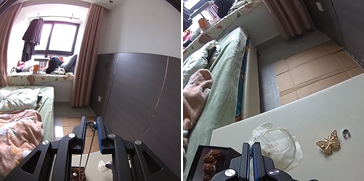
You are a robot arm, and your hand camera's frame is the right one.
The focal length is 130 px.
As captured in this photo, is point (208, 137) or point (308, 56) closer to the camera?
point (208, 137)

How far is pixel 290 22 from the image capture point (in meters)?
1.373

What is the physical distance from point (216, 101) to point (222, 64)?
0.322 metres

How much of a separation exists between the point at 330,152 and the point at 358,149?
0.167 ft

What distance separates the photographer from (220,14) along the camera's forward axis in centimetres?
147.1

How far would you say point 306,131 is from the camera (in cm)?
23.3

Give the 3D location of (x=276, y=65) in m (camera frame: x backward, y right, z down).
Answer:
(-1.301, 0.033, -0.248)

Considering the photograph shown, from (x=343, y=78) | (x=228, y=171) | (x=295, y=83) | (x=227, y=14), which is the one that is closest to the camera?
(x=228, y=171)

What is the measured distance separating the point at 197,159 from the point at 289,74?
985 millimetres

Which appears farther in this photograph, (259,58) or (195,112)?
(259,58)

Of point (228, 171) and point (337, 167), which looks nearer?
point (228, 171)

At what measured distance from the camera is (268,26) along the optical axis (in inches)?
59.53

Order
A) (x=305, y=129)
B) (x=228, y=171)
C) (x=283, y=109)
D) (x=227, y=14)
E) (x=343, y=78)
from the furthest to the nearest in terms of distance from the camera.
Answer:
(x=227, y=14), (x=343, y=78), (x=283, y=109), (x=305, y=129), (x=228, y=171)

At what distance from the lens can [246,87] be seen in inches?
30.28

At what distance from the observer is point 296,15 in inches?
52.98

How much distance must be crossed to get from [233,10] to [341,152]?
1.817 metres

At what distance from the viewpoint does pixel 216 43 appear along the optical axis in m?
1.035

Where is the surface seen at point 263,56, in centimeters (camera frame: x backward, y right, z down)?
(-156.3, -10.9, -40.9)

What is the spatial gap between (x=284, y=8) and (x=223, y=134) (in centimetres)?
141.0

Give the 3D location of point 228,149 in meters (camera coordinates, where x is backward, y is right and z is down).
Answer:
(-0.204, -0.077, 0.102)

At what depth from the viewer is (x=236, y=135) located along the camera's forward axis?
11.84 inches

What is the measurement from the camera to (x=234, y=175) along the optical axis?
0.212 feet

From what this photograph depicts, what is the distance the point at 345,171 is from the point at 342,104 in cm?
12.5
